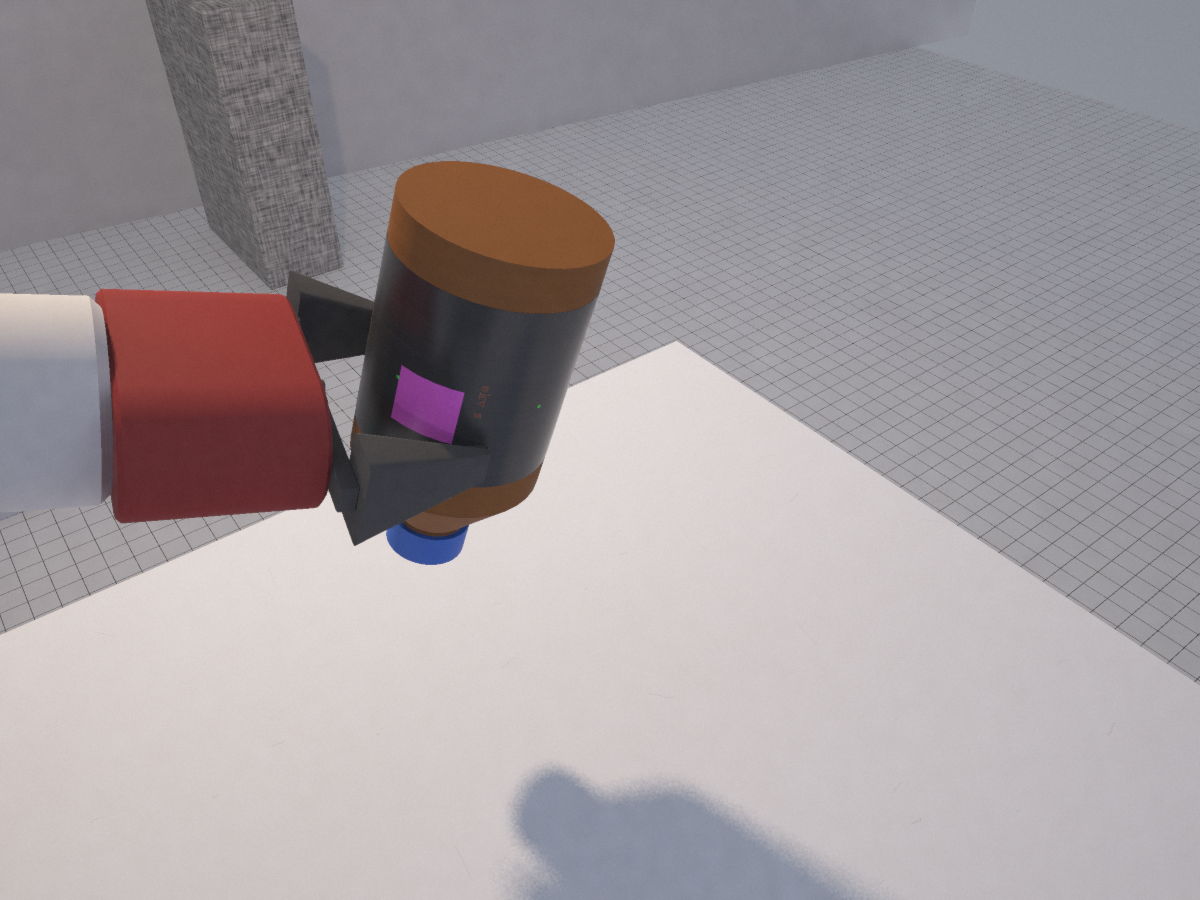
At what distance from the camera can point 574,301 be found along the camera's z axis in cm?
28.8

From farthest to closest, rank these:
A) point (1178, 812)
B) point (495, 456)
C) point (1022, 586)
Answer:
point (1022, 586)
point (1178, 812)
point (495, 456)

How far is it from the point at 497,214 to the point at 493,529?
0.240 metres

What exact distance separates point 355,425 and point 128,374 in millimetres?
84

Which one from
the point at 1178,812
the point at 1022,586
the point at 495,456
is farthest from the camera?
the point at 1022,586

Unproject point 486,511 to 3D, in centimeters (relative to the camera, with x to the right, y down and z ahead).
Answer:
(-3.9, 2.1, 32.8)

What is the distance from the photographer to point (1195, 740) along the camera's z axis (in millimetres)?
401

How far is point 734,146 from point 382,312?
3.238 metres

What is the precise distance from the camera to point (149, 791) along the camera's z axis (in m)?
0.386

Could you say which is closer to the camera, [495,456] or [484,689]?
[495,456]

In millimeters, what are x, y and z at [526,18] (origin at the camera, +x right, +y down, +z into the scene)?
(-244, -1431, 3202)

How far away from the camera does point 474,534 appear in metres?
0.499

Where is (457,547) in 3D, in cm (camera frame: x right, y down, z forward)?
(-5.4, 3.7, 36.6)

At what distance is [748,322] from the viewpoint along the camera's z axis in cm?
243.5

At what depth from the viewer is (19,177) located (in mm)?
2688

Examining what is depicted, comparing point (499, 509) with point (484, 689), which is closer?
point (499, 509)

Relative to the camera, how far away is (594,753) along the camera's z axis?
1.305ft

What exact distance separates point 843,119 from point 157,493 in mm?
3626

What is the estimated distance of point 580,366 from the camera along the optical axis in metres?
2.287

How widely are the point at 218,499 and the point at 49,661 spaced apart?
23.7cm

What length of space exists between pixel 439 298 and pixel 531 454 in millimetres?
68

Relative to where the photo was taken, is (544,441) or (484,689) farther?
(484,689)

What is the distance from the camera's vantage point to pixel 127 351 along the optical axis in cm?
26.6
